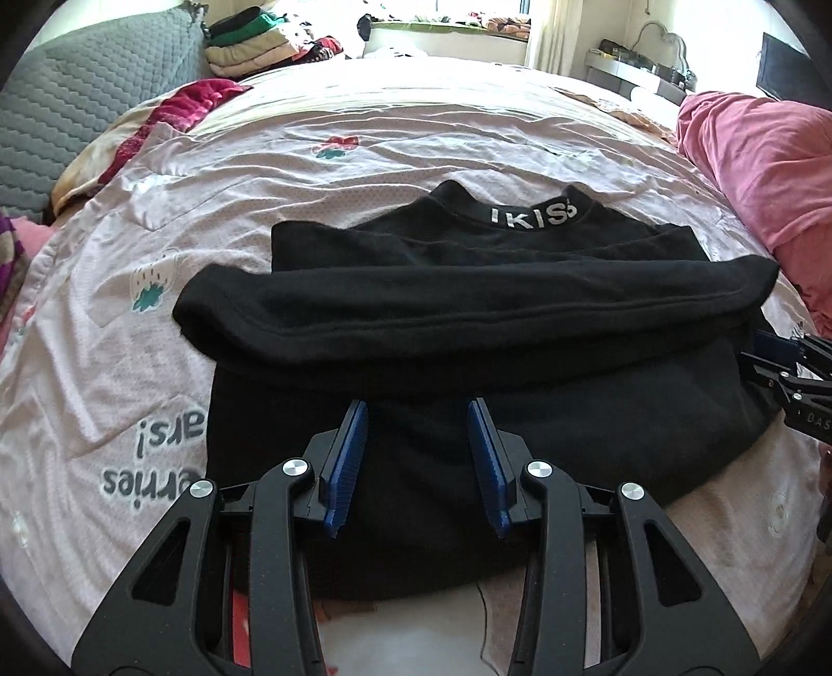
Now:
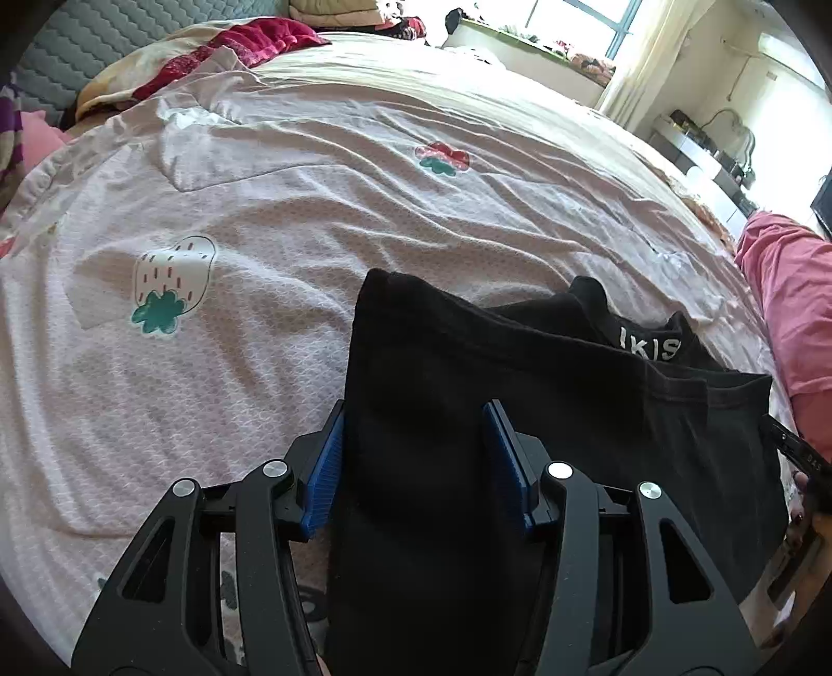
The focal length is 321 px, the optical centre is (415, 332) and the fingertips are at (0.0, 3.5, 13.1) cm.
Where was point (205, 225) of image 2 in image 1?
[171, 242]
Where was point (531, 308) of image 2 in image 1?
[389, 215]
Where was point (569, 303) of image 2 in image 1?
[422, 202]
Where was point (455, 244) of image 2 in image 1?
[330, 195]
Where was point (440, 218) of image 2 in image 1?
[324, 184]
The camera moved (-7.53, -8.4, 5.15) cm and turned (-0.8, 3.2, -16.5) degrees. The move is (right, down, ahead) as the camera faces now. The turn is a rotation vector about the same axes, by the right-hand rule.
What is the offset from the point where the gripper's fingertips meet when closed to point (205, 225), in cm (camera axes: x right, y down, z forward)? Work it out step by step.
Same point in image 1: (171, 242)
Lens distortion: too large to triangulate
Estimated depth ≈ 16.9 cm
Right of the camera ≈ -13.7 cm
Down from the camera ≈ -7.0 cm
Offset = (right, down, depth) - fingertips = (-13.7, -7.0, 16.9) - (0.0, 3.5, 13.1) = (-13.7, -10.5, 3.8) cm
Between the fingers? no
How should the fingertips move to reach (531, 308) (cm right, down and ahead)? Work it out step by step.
Same point in image 1: (389, 215)
Lens distortion: small
With the camera's turn undone = (389, 215) rotated by (0.8, -3.2, 16.5) degrees = (406, 204)
Disparity in x = 406 - 531 = -125 px
Pixels from centre = 406 - 415 = -9 px
Depth = (focal length * move right - pixels from centre * move ahead) / disparity = (321 * (-7.53) - (-9) * 5.15) / (-125) = (-2417.13 - (-46.35)) / (-125) = -2370.78 / (-125) = 19.0 cm
Right of the camera ≈ 7.2 cm
Down from the camera ≈ -1.5 cm
Offset = (right, down, depth) - fingertips = (7.2, -1.5, 19.0) - (0.0, 3.5, 13.1) = (7.2, -5.0, 5.9) cm
Between the fingers? no
